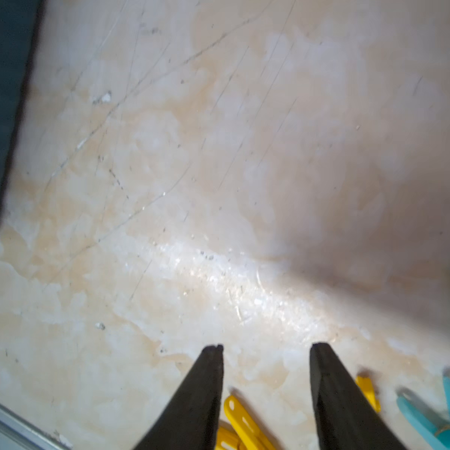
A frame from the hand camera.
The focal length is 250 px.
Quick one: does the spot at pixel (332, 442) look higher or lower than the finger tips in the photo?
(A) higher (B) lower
(B)
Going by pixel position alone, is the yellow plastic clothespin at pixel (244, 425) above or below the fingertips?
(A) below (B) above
(A)
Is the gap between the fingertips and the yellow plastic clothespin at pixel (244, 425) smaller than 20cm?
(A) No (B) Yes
(B)
